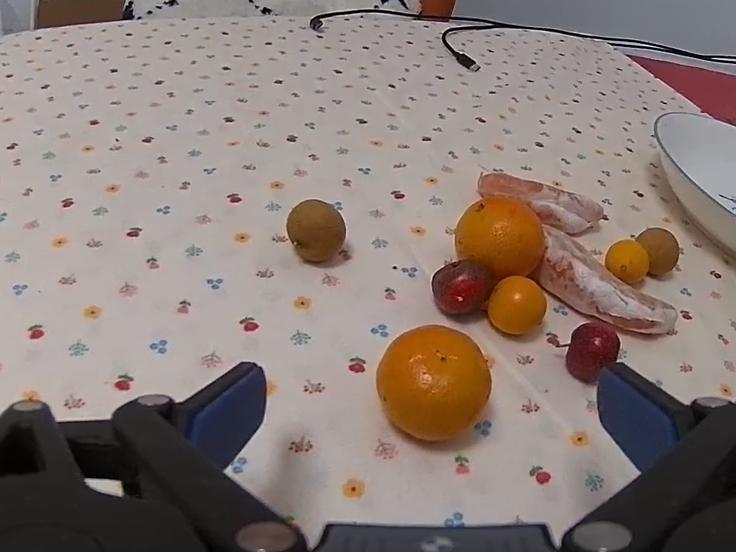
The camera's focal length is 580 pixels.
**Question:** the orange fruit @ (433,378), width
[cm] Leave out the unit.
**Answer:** 3.8

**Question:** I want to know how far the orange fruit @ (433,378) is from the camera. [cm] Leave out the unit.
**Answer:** 18.1

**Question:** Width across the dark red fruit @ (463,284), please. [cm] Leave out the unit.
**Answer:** 2.7

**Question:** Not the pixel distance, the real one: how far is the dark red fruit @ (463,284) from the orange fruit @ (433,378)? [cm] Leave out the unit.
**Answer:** 6.3

